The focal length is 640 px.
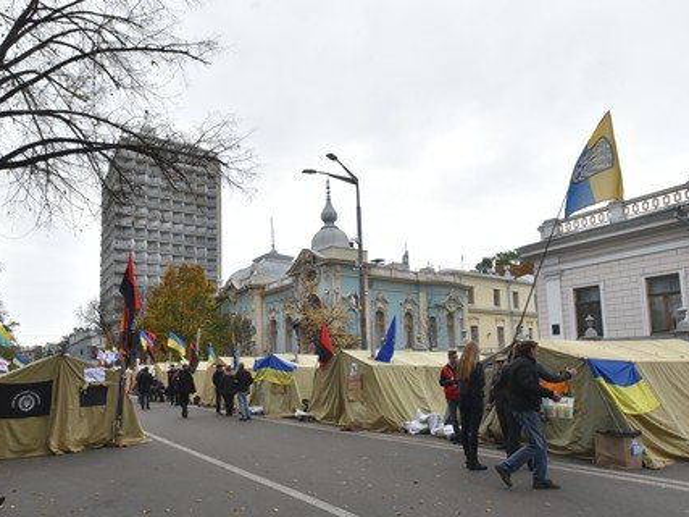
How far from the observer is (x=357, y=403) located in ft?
52.4

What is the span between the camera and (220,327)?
61.0 m

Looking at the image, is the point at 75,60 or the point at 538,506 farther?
the point at 75,60

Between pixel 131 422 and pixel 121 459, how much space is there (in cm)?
215

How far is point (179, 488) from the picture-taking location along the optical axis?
8.14 metres

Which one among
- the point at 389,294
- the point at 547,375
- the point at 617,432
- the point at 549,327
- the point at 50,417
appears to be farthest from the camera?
the point at 389,294

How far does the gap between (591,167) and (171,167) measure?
7636 mm

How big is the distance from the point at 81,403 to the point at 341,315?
125 feet

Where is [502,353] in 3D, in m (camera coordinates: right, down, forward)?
(3.05, 1.83, 12.66)

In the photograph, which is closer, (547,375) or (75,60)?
(547,375)

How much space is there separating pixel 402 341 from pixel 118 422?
1779 inches

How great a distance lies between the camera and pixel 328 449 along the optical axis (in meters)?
11.8

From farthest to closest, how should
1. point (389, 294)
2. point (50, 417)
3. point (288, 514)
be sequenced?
point (389, 294) → point (50, 417) → point (288, 514)

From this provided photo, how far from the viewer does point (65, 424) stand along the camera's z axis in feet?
38.6

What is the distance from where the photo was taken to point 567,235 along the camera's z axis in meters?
27.2

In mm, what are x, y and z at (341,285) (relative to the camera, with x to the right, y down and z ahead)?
(-312, 2188, 52679)

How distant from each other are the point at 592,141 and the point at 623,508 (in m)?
6.65

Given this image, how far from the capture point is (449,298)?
5878cm

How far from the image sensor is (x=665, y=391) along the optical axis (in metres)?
11.0

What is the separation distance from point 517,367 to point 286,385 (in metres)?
12.6

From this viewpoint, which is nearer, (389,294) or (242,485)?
(242,485)

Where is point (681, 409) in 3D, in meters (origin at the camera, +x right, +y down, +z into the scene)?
(5.58, 2.51, 11.05)

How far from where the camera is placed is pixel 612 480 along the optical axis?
8.67 meters
